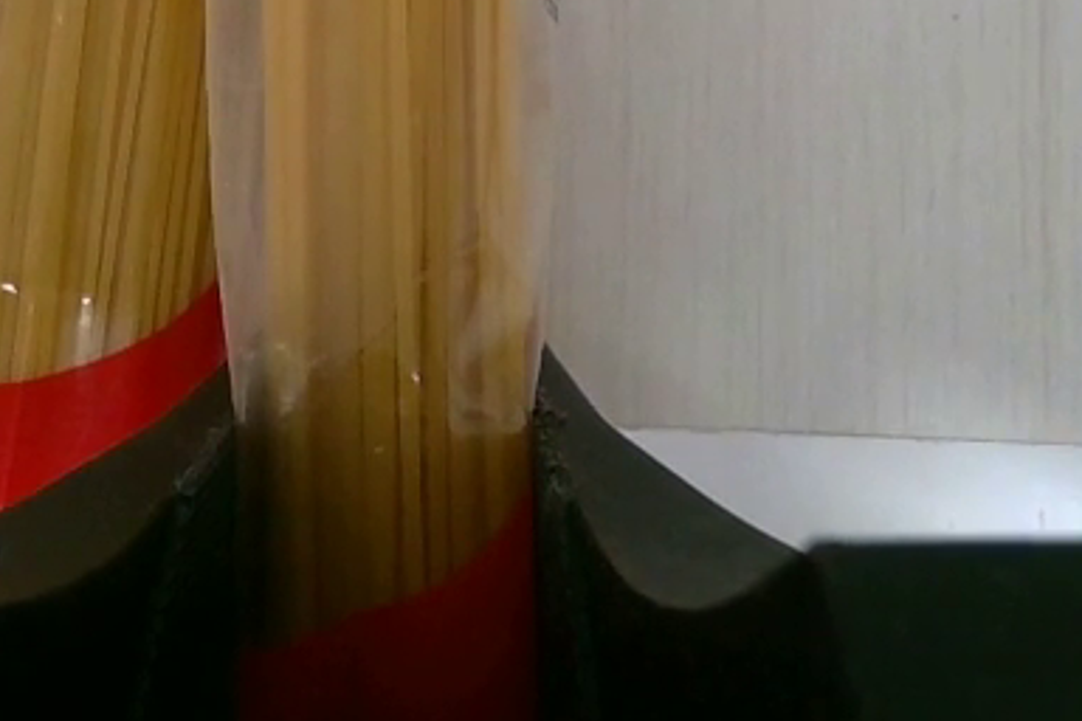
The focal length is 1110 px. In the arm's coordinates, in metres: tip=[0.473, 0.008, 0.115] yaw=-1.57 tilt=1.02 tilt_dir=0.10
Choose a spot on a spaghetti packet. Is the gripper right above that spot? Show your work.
Spaghetti packet: at (373, 91)
Spot straight below the gripper: (397, 336)
Offset right in the image ~ 0.006 m (as if seen from straight overhead; perspective puts the point's pixel left of the landing spot)
Offset up in the image ~ 0.022 m
Image right, in the arm's axes = (cos(yaw), sin(yaw)) = (cos(-1.57), sin(-1.57)) = (0.001, -1.000)
Image up, in the arm's axes = (-sin(yaw), cos(yaw)) = (1.000, 0.001)
Move = offset right * image right + offset up * image up = 0.006 * (0.001, -1.000) + 0.022 * (1.000, 0.001) = (0.022, -0.006) m
Target = tip + move = (0.473, 0.008) + (0.022, -0.006) = (0.495, 0.002) m
Distance to move = sqrt(0.022**2 + (-0.006)**2) = 0.023 m
Lined up (within 0.02 m)? 0.023 >= 0.02, so no
